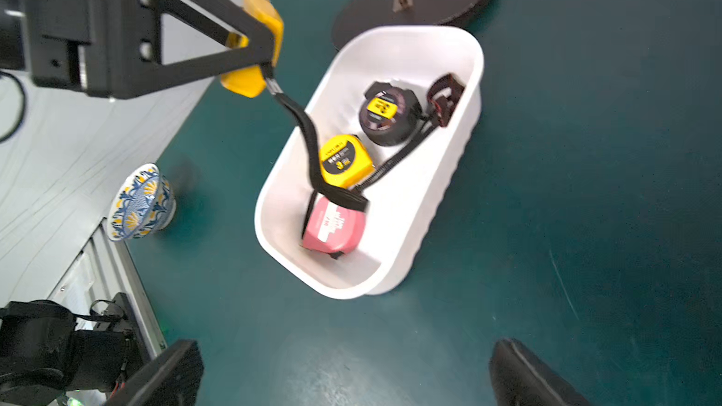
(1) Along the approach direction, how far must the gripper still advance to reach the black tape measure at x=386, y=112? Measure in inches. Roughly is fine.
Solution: approx. 10 in
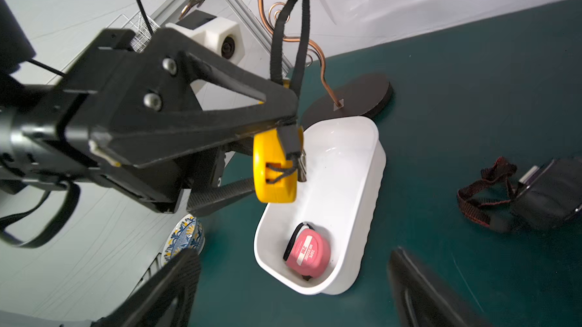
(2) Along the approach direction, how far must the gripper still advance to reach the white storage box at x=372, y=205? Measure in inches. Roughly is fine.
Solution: approx. 7 in
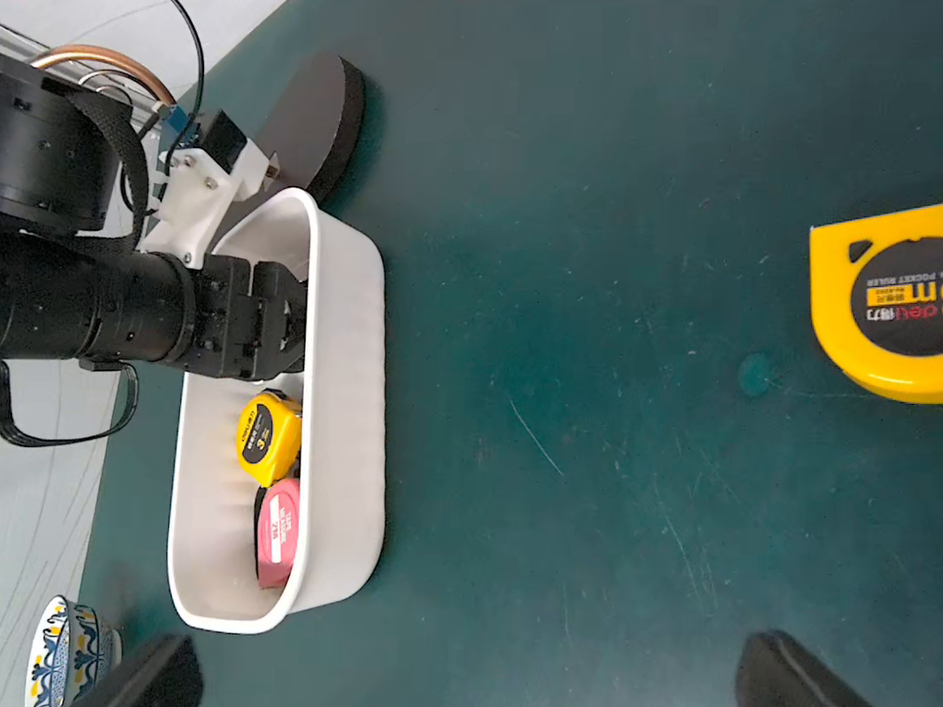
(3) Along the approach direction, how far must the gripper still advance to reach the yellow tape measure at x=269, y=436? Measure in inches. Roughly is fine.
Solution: approx. 11 in
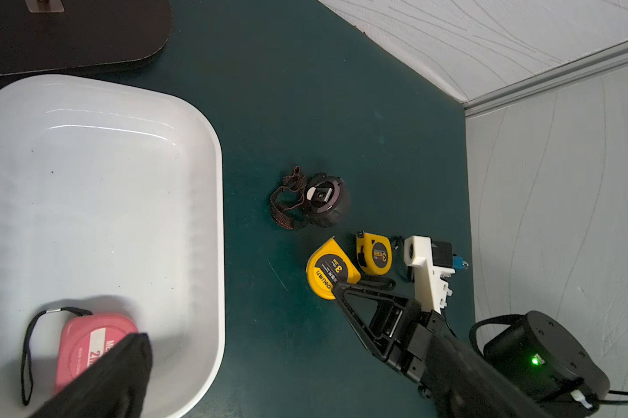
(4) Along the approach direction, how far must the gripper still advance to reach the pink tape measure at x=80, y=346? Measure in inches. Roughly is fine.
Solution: approx. 4 in
